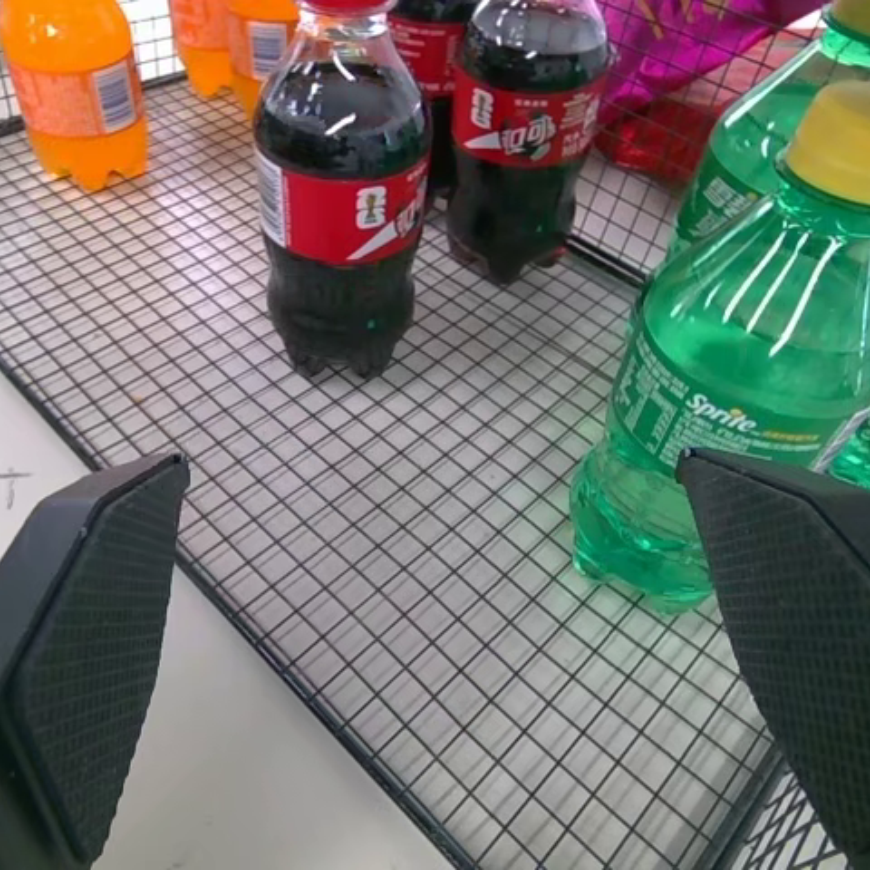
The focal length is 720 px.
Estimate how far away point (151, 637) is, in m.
0.08
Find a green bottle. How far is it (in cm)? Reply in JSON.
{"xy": [776, 363], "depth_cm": 16.3}
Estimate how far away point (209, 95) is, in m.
0.47
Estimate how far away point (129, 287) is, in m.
0.34
